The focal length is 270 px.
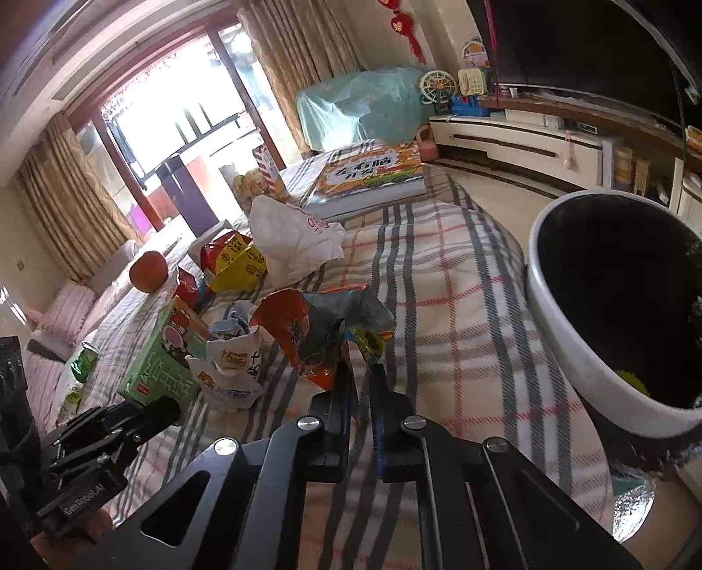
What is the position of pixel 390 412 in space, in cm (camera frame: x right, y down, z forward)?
(1.1, 3.7, 8.4)

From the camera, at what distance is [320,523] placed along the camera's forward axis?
98 mm

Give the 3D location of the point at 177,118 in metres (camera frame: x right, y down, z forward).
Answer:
(-2.453, -2.491, 2.423)

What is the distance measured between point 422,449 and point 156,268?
57.0cm

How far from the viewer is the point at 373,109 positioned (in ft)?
4.646

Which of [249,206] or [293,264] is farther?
[249,206]

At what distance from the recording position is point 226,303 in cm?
26.5

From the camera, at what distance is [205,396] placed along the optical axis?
0.149 metres

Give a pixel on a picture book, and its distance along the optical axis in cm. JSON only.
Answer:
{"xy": [368, 175], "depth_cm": 32.2}

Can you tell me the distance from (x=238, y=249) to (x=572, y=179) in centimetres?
134.4

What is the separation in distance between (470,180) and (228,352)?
5.015ft

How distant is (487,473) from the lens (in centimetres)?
5.6

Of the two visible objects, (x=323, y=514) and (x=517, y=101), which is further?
(x=517, y=101)

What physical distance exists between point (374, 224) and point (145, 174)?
13.398ft

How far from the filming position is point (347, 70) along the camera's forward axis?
1.882m

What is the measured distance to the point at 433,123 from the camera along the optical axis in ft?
4.727

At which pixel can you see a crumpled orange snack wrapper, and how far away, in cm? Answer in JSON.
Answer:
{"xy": [306, 333], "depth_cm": 10.7}

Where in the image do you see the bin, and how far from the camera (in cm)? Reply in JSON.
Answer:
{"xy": [553, 316], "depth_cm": 10.8}

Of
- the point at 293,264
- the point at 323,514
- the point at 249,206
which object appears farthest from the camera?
the point at 249,206

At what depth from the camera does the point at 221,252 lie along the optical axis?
25.7 centimetres
